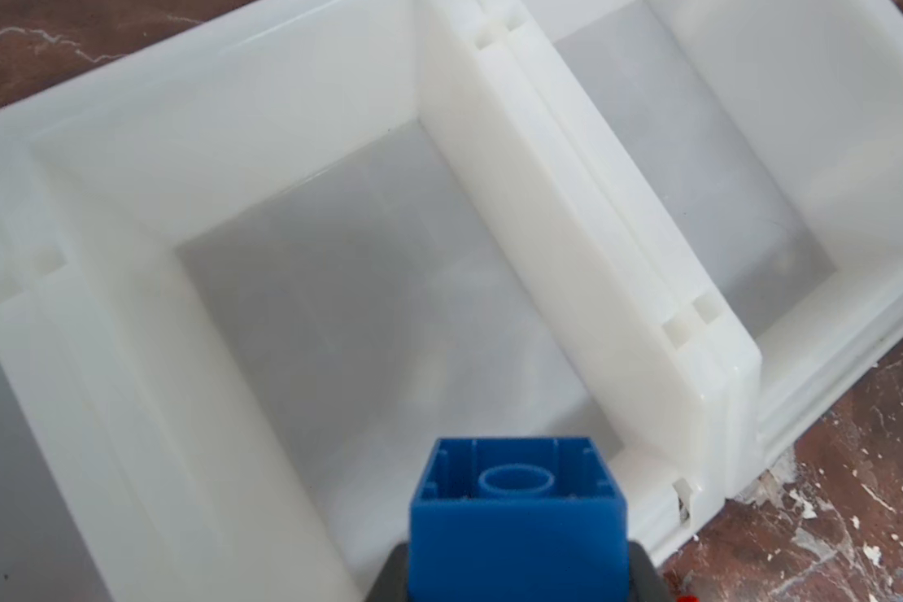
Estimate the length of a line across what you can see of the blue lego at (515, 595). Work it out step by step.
Real size ≈ 3.1 cm
Edges: (409, 595), (628, 595)
Size in pixels = 628 - 409 = 219 px
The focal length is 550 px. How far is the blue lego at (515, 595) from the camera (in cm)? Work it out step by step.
Distance from the camera = focal length * real size / size in pixels = 550 * 3.1 / 219 = 7.8 cm
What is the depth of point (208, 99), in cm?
14.4
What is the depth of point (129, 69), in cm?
13.0
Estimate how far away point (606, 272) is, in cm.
14.3
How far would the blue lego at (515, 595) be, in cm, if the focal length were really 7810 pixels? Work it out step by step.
Distance from the camera = focal length * real size / size in pixels = 7810 * 3.1 / 219 = 110.6 cm
